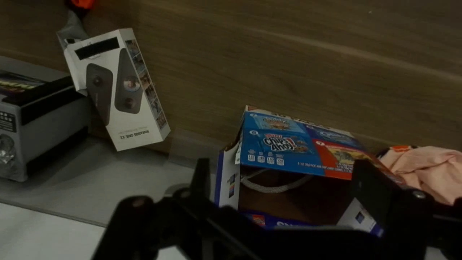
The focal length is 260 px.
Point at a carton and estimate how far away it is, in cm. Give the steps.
Location: (117, 94)
Endpoints: (96, 36), (136, 146)
Size in the image = sqrt((136 - 96)^2 + (146 - 36)^2) = 117 px
Physical size: about 23.5 cm
Distance from the camera = focal length * physical size / size in the image = 260 * 23.5 / 117 = 52.2 cm
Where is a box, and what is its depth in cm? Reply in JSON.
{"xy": [283, 140], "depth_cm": 44.3}
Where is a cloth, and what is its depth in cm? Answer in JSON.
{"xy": [429, 170], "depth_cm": 59.8}
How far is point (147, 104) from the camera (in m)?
0.547
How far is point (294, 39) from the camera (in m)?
0.519
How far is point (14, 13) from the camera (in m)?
0.561
